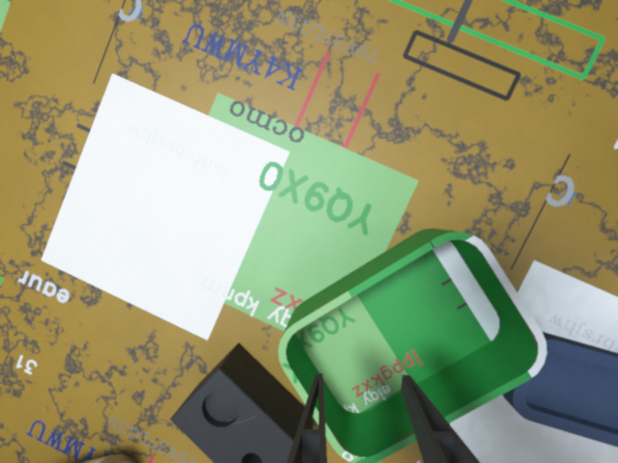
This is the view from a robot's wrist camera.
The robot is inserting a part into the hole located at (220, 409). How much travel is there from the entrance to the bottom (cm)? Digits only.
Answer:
0.5
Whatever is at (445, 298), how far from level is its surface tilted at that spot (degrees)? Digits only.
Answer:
0
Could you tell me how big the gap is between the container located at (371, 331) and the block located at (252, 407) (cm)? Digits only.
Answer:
1.6
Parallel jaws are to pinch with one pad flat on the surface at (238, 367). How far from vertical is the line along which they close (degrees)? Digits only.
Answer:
90
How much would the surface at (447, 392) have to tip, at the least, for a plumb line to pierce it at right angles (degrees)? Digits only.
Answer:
90
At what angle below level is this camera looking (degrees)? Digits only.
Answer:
85
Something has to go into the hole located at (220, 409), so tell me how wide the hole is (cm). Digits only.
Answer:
2.1
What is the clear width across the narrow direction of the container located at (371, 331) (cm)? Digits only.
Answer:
7.6
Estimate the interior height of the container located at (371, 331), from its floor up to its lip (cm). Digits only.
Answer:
3.8
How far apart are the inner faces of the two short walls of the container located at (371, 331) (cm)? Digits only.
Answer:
11.3
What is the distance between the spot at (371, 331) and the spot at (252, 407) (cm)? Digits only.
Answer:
8.2
